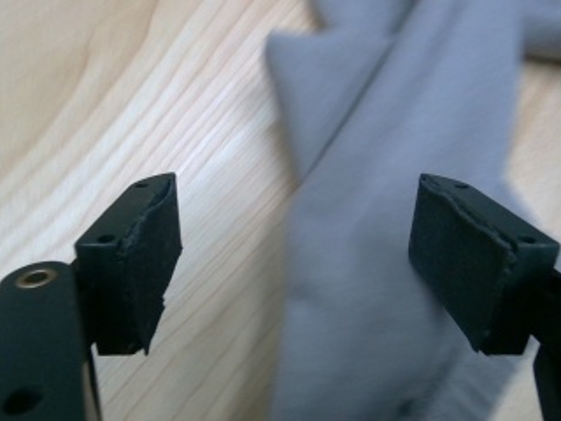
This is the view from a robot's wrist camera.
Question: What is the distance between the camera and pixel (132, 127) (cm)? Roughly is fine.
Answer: It's about 15 cm away.

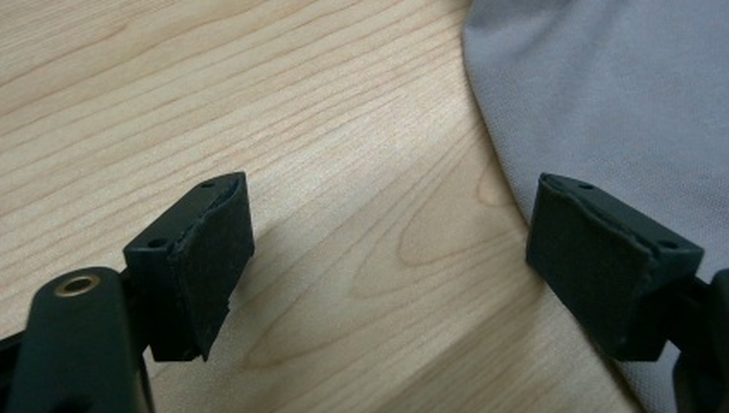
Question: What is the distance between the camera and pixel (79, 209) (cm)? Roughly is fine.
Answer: It's about 13 cm away.

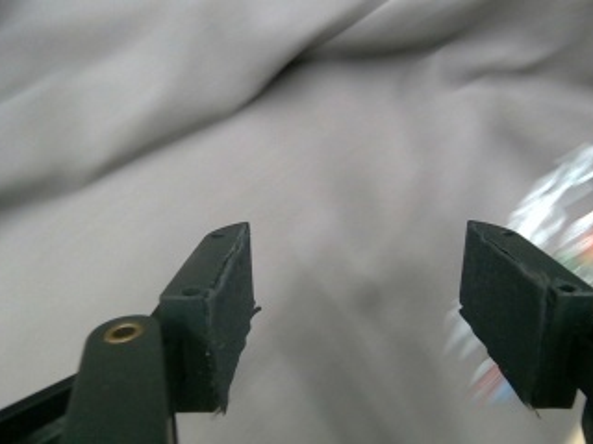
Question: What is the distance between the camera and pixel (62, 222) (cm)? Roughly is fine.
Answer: It's about 17 cm away.

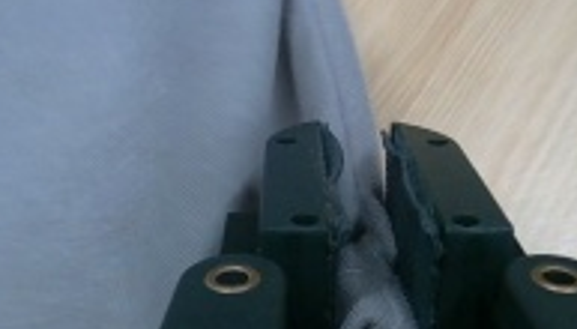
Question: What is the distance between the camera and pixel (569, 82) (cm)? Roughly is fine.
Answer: It's about 15 cm away.

